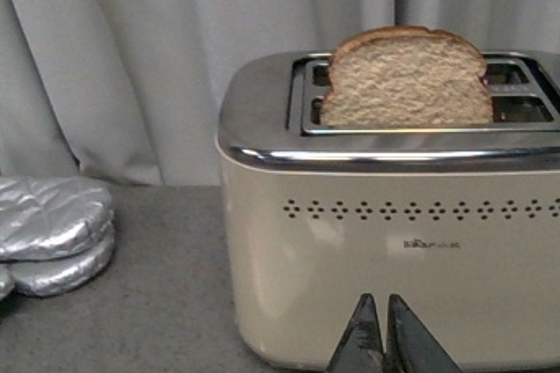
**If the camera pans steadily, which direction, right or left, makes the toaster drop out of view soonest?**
left

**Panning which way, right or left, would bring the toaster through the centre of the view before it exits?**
right

